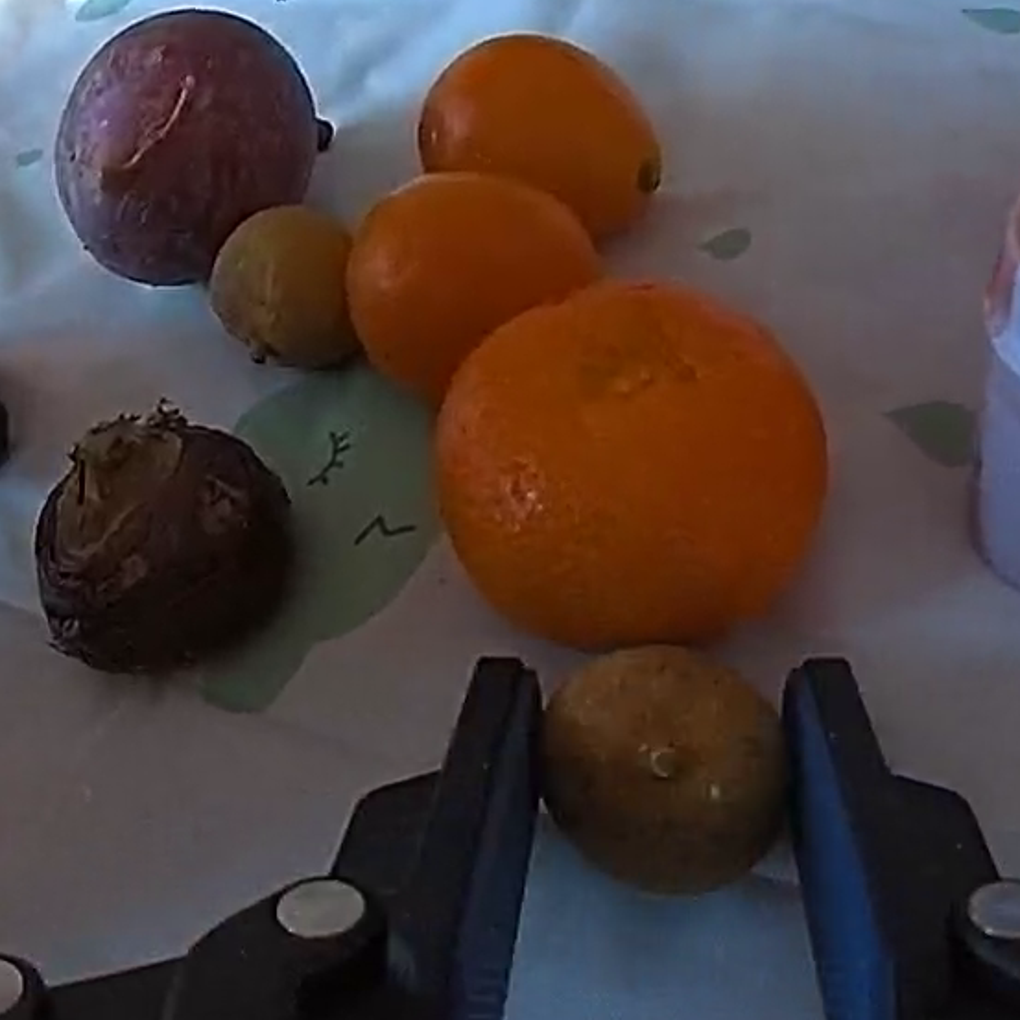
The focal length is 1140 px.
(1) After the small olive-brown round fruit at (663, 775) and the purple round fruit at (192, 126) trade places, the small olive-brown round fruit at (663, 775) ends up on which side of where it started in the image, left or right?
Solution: left
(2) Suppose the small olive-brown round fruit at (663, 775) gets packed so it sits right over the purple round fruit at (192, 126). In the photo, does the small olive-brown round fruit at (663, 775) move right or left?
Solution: left
